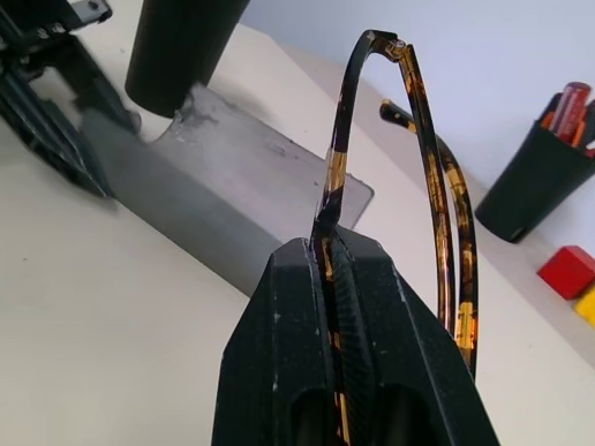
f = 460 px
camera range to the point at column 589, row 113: 48.4 cm
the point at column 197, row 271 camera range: 22.9 cm
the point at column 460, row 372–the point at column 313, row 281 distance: 2.5 cm
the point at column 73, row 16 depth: 21.1 cm
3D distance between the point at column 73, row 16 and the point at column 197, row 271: 13.7 cm
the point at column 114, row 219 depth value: 22.6 cm
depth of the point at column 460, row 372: 6.2 cm
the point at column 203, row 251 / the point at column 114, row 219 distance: 4.8 cm
